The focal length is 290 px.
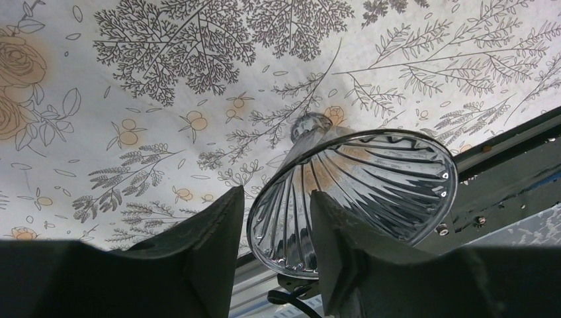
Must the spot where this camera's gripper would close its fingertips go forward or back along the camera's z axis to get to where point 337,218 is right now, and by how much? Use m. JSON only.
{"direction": "back", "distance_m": 0.049}

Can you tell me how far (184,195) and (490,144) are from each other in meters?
0.271

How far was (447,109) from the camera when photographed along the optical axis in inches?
8.57

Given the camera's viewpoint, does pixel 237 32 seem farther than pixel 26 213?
No

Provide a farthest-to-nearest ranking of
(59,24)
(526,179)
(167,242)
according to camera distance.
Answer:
(526,179) → (59,24) → (167,242)

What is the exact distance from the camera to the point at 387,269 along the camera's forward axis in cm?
4.2

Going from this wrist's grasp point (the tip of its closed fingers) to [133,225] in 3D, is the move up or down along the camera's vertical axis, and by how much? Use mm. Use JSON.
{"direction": "down", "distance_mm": 35}

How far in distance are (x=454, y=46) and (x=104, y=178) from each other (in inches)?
10.18

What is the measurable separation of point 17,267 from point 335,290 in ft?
0.211

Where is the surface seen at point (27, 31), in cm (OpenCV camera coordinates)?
(-12.8, -6.6, 14.2)

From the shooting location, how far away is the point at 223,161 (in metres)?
0.214

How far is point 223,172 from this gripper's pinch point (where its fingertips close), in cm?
8.4

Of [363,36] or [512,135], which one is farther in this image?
[512,135]

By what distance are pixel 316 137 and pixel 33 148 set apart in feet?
0.610

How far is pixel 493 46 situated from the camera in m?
0.189

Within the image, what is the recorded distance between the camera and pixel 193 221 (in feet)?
0.322

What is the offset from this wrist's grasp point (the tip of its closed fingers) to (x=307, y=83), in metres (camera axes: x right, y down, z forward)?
(0.019, -0.070, 0.035)

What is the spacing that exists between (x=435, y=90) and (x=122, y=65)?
206mm

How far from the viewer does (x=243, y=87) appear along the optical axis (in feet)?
0.590

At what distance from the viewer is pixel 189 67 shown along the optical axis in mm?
166

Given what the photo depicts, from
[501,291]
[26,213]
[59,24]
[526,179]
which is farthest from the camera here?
[526,179]

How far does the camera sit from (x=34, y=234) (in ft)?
0.753

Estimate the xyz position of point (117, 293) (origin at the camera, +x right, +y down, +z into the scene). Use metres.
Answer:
(-0.022, 0.018, 0.038)

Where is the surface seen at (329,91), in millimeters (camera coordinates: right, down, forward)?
(32, -47, 191)

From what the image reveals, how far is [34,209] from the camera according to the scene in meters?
0.213

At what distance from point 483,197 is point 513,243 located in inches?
5.56

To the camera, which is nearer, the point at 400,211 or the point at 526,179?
the point at 400,211
